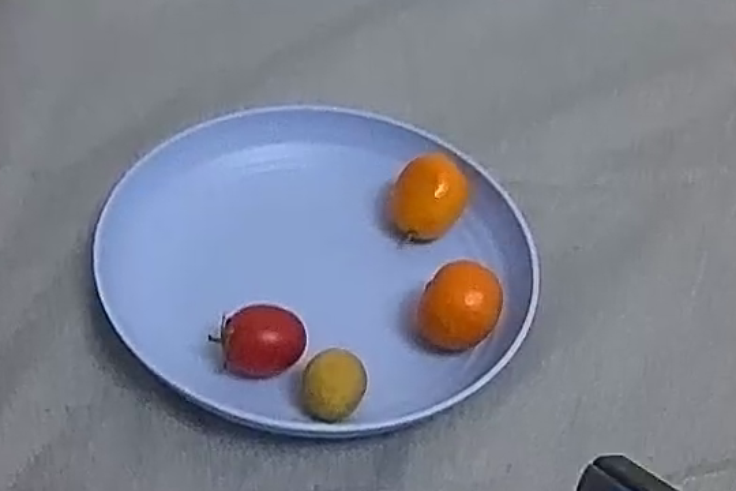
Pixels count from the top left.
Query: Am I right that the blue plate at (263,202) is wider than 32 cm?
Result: no
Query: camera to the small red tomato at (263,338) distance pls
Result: approximately 41.1 cm
